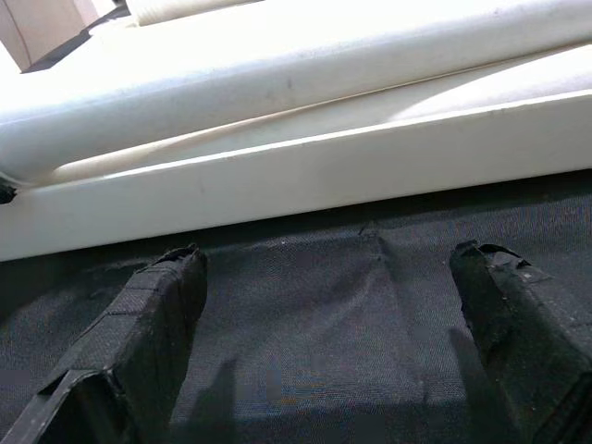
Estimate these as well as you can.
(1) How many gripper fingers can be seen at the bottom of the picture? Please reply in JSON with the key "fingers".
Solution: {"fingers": 2}
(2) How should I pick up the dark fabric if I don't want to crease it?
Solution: Lift it gently by its edges and keep it spread flat rather than bunching it up.
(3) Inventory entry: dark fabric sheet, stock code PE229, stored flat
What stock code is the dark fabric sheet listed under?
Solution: The dark fabric sheet is listed under stock code PE229.
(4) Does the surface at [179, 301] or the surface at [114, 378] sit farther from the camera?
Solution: The surface at [179, 301]
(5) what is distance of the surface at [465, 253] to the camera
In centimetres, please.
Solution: 10cm
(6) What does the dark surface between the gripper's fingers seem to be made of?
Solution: Woven fabric
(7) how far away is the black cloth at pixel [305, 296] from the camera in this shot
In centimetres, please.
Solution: 14cm
